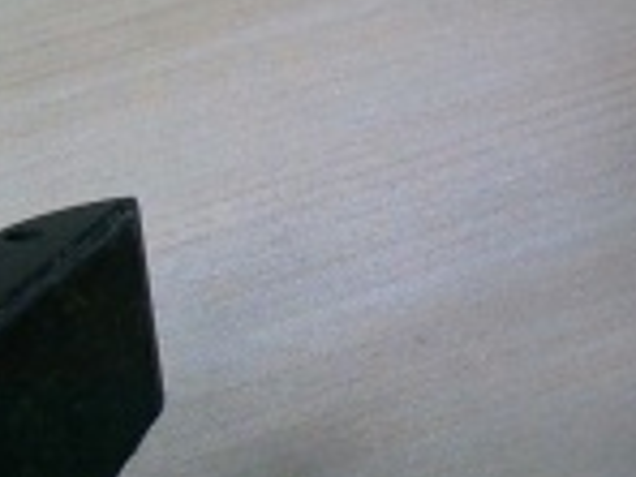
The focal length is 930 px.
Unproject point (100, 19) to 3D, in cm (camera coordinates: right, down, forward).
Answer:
(-3.0, -3.1, 14.3)

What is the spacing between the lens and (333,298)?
12.0 centimetres

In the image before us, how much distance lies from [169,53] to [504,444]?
0.236 ft

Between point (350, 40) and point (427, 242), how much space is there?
0.033m

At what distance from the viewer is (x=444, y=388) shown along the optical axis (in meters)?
0.113

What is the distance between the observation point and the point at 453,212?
0.122m

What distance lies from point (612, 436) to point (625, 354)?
0.034 feet

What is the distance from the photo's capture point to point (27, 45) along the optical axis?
5.61 inches

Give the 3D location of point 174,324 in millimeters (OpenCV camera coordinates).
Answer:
(-17, 11, 122)

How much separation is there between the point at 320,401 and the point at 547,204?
3.8cm

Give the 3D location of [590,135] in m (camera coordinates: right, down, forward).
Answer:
(0.037, -0.014, 0.123)

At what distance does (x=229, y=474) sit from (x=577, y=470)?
40 mm

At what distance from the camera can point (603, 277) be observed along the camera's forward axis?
0.376 ft

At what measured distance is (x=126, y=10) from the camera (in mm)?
143

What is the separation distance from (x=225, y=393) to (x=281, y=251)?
0.063ft

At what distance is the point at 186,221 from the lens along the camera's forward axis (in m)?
0.127

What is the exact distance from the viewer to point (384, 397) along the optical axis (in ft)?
0.373

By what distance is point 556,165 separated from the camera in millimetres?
122
